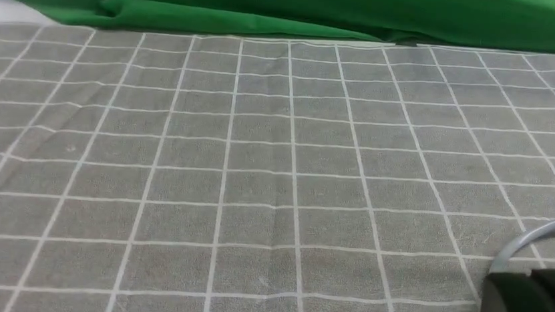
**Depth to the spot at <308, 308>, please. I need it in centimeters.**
~31.1 centimeters

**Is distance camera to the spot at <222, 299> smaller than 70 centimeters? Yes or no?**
yes

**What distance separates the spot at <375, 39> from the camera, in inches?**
~23.7 inches

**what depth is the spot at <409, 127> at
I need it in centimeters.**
~46.6 centimeters

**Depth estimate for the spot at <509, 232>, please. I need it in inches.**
~14.5 inches

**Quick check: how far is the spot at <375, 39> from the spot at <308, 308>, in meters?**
~0.360 meters

